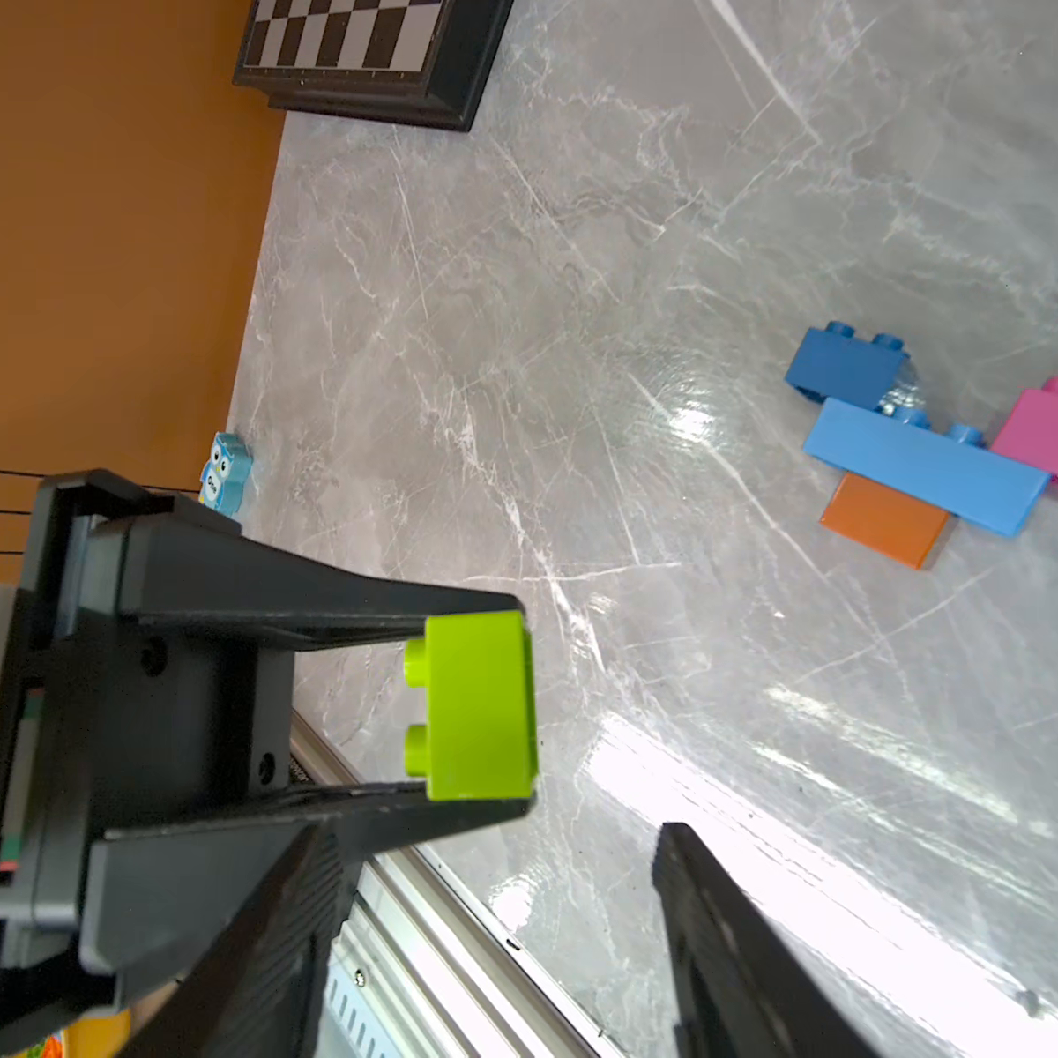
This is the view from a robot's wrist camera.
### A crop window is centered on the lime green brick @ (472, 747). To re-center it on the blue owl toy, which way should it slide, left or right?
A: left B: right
A

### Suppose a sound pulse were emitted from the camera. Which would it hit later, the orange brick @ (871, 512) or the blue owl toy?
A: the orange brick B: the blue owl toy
B

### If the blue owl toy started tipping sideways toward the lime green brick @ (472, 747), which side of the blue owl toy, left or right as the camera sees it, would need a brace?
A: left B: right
B

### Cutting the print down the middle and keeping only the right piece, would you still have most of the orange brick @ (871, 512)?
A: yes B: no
A

